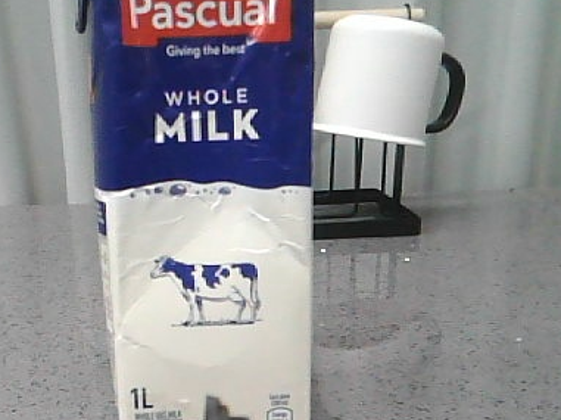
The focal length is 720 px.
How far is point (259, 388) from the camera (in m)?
0.271
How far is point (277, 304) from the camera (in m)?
0.263
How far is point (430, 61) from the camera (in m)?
0.542
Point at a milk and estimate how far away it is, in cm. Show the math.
Position in the image: (203, 59)
Edges: (100, 221), (311, 221)
Size in the image = 311 - 100 = 211 px
True size ≈ 7.4 cm
Distance = focal length · true size / size in the image = 720 · 7.4 / 211 = 25.3 cm
